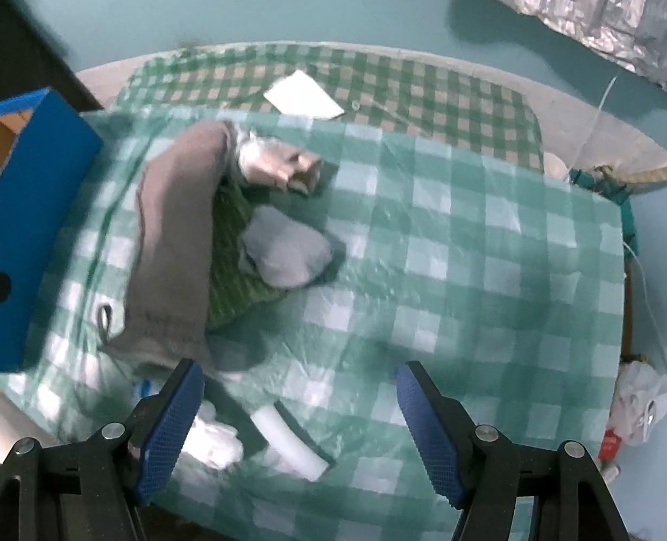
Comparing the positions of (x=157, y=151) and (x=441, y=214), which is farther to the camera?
(x=157, y=151)

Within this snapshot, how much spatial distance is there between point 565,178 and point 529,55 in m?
0.370

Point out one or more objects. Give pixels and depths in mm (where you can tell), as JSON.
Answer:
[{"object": "blue cardboard box", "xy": [27, 233], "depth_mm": 233}, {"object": "white sponge", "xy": [290, 440], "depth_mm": 215}, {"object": "white bag", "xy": [640, 400]}, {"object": "grey-brown garment", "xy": [176, 233], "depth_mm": 209}]

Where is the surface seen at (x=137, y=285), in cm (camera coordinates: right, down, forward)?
(-13.8, 1.0, 20.5)

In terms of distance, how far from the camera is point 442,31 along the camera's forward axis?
0.611 m

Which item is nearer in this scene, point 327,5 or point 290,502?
point 290,502

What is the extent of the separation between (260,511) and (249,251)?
0.206 metres

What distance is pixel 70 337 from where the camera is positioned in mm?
248

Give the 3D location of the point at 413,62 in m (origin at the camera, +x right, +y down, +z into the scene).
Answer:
(0.216, -0.529, 0.711)

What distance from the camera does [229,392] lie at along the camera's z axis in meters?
0.236

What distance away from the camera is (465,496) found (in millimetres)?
60

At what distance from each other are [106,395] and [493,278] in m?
0.356

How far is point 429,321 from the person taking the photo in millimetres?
249

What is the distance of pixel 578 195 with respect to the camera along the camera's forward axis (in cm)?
27.2

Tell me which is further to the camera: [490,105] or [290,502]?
[490,105]

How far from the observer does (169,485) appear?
21.2 centimetres

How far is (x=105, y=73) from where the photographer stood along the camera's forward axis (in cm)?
80.4

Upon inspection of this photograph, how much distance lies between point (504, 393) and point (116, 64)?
1.282 m
